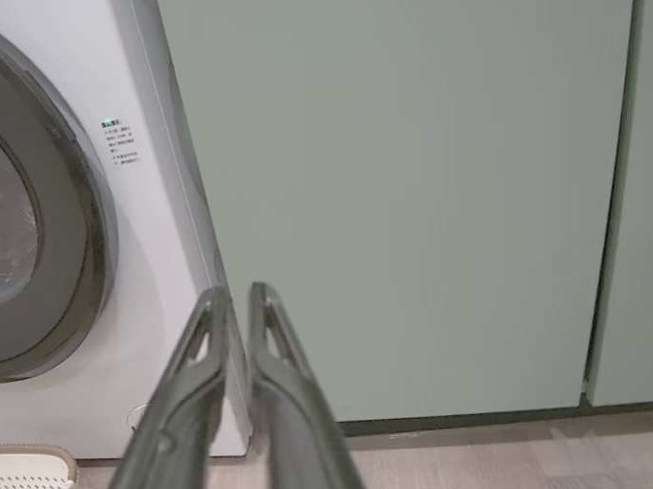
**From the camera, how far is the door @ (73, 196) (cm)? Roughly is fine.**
45 cm

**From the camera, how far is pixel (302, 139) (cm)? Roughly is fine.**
48 cm

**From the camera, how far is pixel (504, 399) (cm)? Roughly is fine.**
66 cm

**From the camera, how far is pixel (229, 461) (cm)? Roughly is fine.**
72 cm

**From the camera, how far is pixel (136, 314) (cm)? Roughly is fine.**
56 cm

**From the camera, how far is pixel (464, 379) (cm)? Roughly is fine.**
64 cm

